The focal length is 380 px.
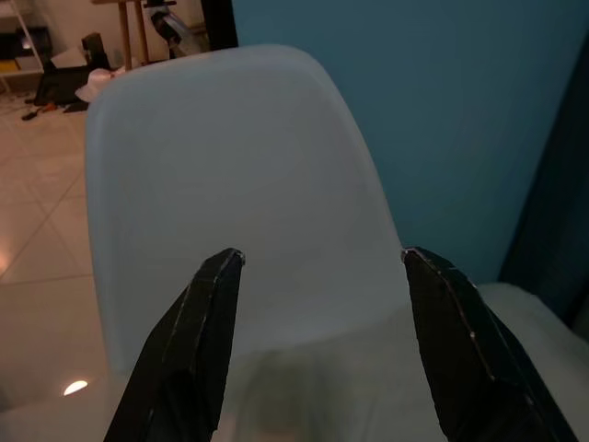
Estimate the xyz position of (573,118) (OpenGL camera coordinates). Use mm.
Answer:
(335, 127, -450)

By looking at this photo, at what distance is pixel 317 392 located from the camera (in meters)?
0.371

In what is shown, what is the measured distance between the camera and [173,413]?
67mm

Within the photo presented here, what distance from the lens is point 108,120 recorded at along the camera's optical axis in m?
0.357

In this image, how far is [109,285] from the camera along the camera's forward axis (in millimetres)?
377

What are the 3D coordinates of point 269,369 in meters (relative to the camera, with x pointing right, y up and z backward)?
(-0.032, -0.158, -0.399)

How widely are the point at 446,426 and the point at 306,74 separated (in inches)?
15.19

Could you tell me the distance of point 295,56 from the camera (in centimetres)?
40.4

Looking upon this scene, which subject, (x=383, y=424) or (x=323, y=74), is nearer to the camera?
(x=383, y=424)

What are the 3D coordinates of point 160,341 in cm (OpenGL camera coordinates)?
(-2.7, -2.3, -7.3)

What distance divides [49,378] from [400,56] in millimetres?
1021

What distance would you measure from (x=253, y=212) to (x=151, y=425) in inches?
14.26

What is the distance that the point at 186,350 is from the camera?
0.230ft

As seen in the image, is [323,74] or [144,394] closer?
[144,394]

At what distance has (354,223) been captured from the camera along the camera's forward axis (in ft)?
1.491

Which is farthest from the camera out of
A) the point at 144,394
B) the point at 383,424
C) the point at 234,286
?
the point at 383,424

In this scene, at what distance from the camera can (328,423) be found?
0.343 m

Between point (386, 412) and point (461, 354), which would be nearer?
point (461, 354)

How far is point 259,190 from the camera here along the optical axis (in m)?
0.416

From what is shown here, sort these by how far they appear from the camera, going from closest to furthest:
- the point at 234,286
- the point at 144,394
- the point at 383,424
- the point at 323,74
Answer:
the point at 144,394 → the point at 234,286 → the point at 383,424 → the point at 323,74

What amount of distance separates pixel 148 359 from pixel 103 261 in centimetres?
34.1

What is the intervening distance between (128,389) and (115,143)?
34.7 centimetres

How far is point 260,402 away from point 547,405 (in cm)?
34.5
